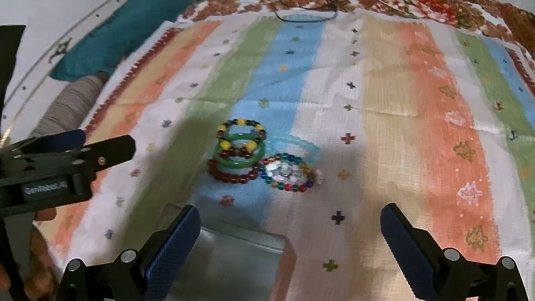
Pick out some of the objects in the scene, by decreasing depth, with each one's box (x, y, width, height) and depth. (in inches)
1. colorful beaded bracelet: [217, 118, 49, 34]; 13.3 in
2. light blue bracelet: [266, 136, 55, 31]; 12.8 in
3. green bangle: [214, 133, 51, 36]; 12.3 in
4. colorful beaded bracelet: [208, 159, 54, 25]; 12.3 in
5. colorful beaded bracelet: [259, 153, 56, 39]; 11.7 in

